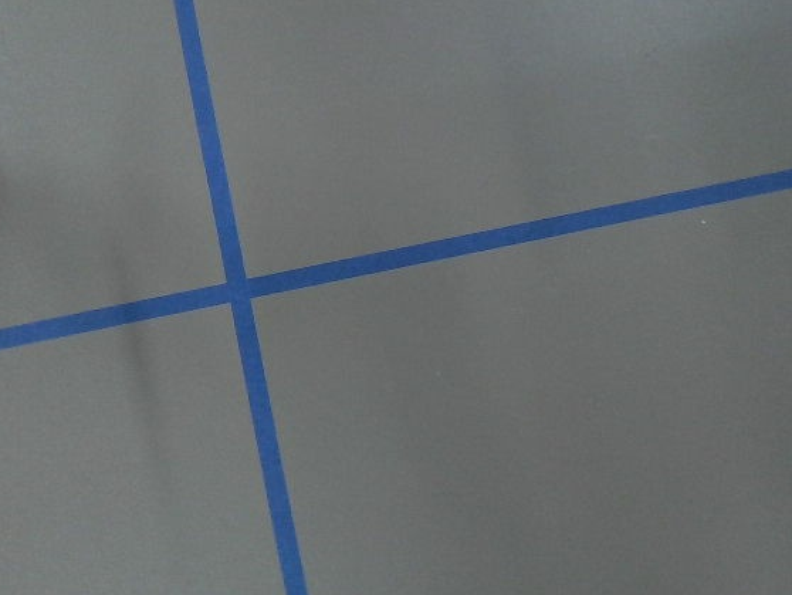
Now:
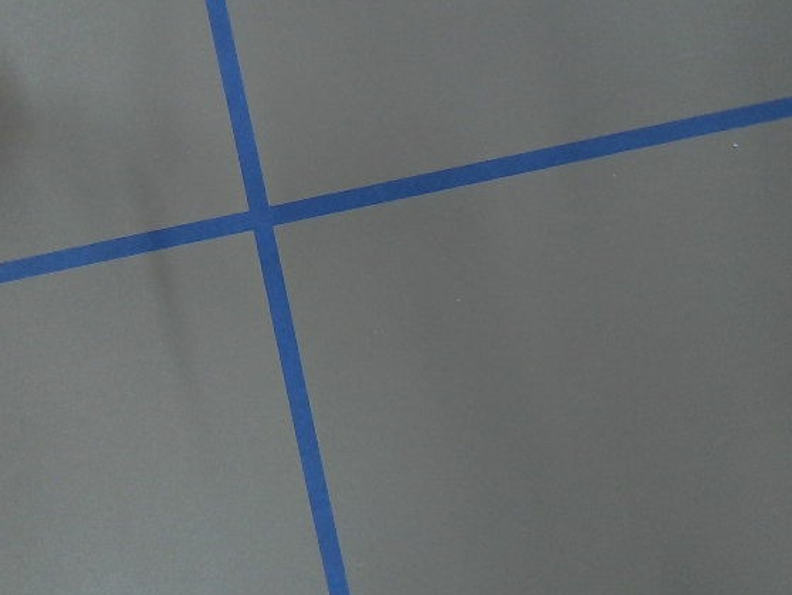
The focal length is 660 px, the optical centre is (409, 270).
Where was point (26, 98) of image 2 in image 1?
[2, 169]
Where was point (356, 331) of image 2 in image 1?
[334, 405]
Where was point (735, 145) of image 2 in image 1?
[701, 222]
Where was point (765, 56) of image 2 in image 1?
[725, 138]
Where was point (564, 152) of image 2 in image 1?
[538, 228]
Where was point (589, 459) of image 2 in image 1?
[569, 535]
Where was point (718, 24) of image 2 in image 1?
[681, 109]
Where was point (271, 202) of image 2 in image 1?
[249, 274]
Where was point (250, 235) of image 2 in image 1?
[227, 307]
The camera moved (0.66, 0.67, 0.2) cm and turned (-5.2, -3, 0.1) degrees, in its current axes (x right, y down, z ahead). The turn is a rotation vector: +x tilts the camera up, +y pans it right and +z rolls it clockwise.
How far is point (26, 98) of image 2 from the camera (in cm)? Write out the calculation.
Match in image 1: (2, 169)
Lens distortion: small
With the camera's turn undone = (2, 169) rotated by (5.2, 3, -0.1) degrees = (41, 111)
Parallax in x = 41 - 26 = 15 px
Pixels from centre = 41 - 409 = -368 px
Depth = (focal length × move right - pixels from centre × move ahead) / parallax = (660 × 0.66 - (-368) × 0.2) / 15 = (435.6 - (-73.6)) / 15 = 509.2 / 15 = 33.9 cm
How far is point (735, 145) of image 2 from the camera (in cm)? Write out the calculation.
Match in image 1: (701, 222)
Lens distortion: small
With the camera's turn undone = (701, 222) rotated by (5.2, 3, -0.1) degrees = (747, 159)
Parallax in y = 159 - 145 = 14 px
Pixels from centre = 159 - 270 = -111 px
Depth = (focal length × move down - pixels from centre × move ahead) / parallax = (660 × 0.67 - (-111) × 0.2) / 14 = (442.2 - (-22.2)) / 14 = 464.4 / 14 = 33.2 cm
